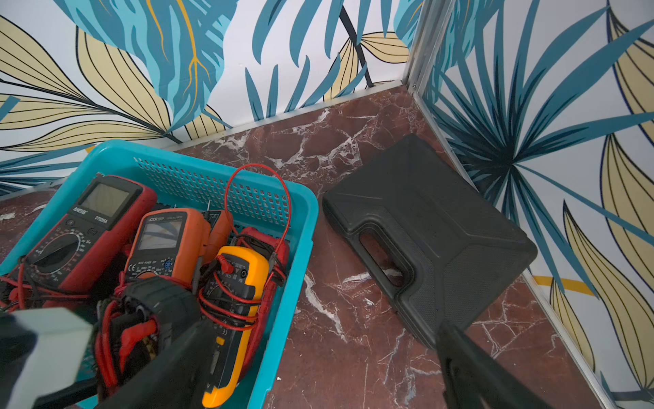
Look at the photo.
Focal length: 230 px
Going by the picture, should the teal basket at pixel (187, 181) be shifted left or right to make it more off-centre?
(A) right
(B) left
(B)

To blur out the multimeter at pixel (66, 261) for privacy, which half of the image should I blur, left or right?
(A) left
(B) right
(A)

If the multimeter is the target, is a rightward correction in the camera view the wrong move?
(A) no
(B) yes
(B)

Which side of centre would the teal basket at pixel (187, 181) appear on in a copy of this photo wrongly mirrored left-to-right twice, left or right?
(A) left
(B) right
(A)

